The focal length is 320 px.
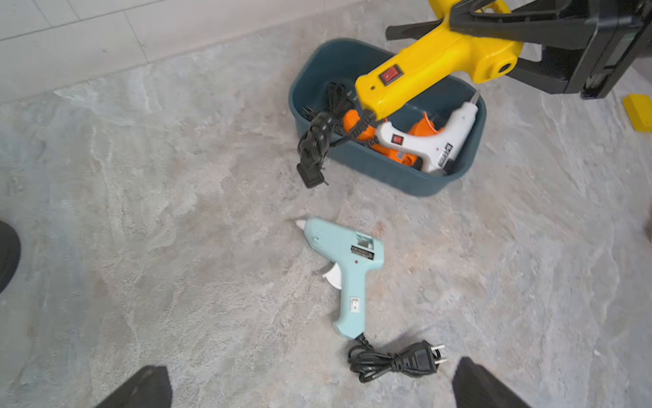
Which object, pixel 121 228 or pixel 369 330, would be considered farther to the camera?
pixel 121 228

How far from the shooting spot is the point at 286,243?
15.31 inches

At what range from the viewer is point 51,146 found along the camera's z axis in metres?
0.42

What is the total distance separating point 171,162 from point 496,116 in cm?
47.7

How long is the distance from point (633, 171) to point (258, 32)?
60.0 centimetres

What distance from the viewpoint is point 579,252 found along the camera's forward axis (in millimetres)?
411

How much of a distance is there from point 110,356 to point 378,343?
0.28 m

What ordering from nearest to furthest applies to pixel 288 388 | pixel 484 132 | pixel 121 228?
pixel 288 388, pixel 121 228, pixel 484 132

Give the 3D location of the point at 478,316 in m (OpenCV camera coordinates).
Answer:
(0.172, 0.119, 0.372)

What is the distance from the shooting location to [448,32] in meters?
0.23

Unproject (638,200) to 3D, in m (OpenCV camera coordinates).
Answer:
(0.422, -0.005, 0.447)

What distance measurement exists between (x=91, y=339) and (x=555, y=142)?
25.22 inches

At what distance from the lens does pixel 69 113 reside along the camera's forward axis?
44.3 cm

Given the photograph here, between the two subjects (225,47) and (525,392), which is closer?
(525,392)

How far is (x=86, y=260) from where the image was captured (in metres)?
0.36

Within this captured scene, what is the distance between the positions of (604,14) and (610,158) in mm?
392

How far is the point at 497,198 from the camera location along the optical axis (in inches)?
17.04

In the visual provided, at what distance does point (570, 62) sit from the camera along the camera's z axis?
0.695 feet

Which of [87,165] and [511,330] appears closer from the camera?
[511,330]

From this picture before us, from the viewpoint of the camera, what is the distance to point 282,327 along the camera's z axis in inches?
13.84

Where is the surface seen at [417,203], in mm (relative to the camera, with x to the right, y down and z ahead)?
(119, -1, 423)

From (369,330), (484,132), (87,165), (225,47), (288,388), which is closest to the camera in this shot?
(288,388)
